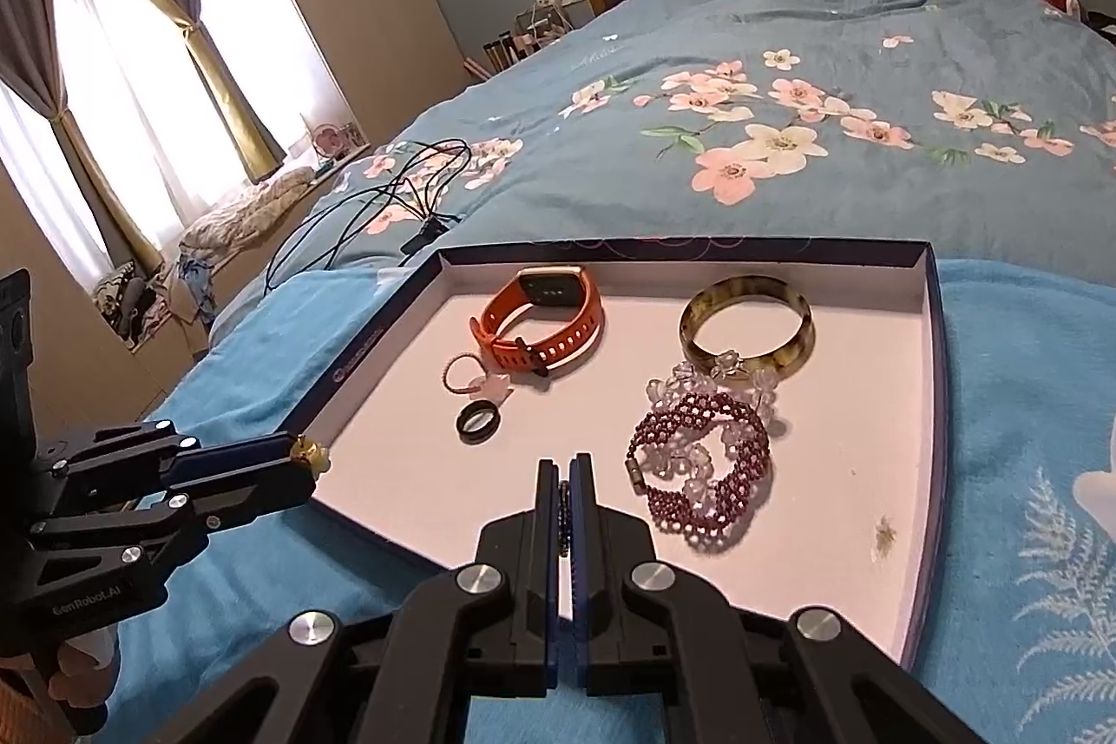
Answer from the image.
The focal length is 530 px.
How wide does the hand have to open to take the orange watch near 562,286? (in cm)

approx. 6.6 cm

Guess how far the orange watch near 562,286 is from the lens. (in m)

approx. 0.286 m

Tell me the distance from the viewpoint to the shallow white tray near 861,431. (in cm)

approx. 17.5 cm

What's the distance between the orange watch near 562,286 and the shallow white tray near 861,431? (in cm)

approx. 16.9 cm

